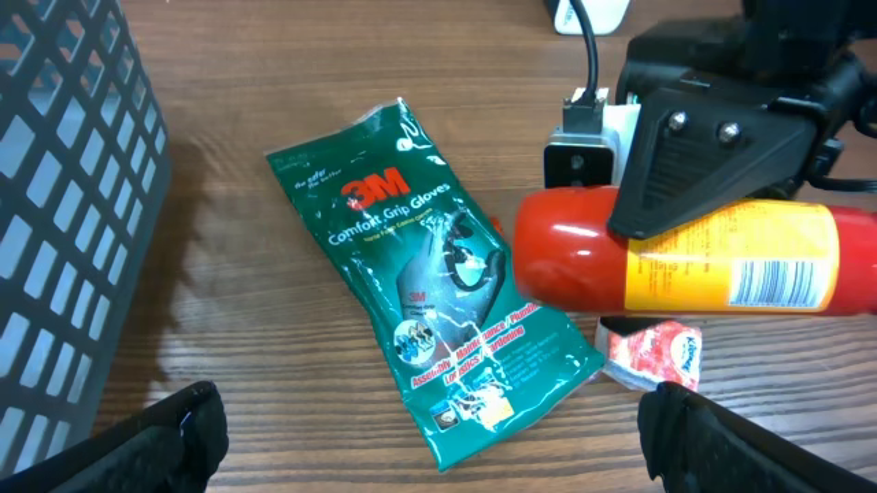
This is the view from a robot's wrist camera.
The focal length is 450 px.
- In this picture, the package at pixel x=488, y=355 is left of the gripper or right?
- Right
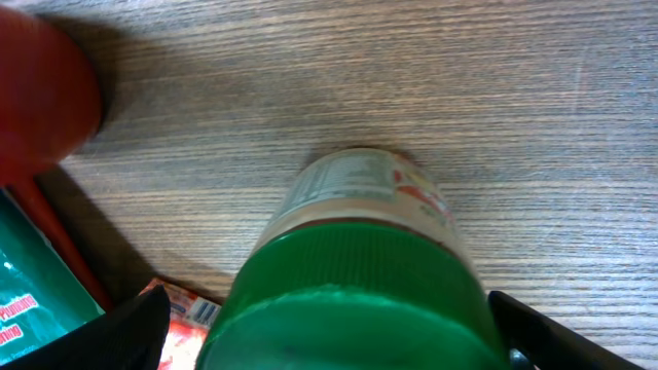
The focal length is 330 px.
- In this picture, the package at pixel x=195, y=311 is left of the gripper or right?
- Left
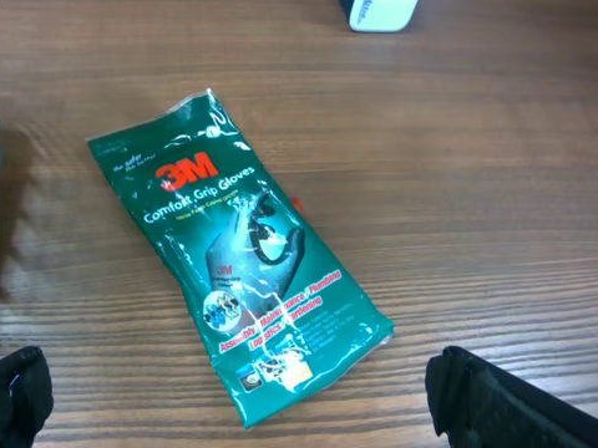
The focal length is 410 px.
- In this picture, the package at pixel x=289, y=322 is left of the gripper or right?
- Right
